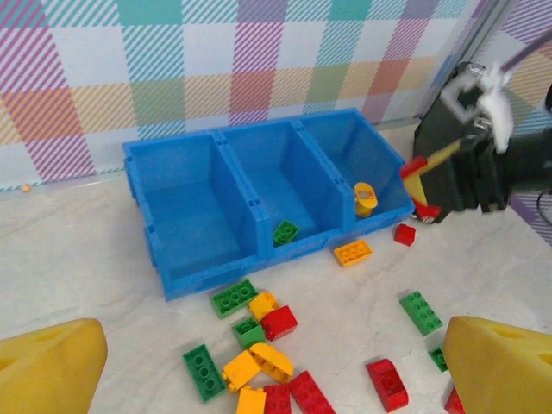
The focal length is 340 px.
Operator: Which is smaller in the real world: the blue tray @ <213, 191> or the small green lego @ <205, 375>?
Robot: the small green lego
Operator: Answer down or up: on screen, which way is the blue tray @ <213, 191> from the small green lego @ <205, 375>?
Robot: up
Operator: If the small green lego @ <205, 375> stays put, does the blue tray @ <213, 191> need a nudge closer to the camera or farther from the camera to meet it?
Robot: closer
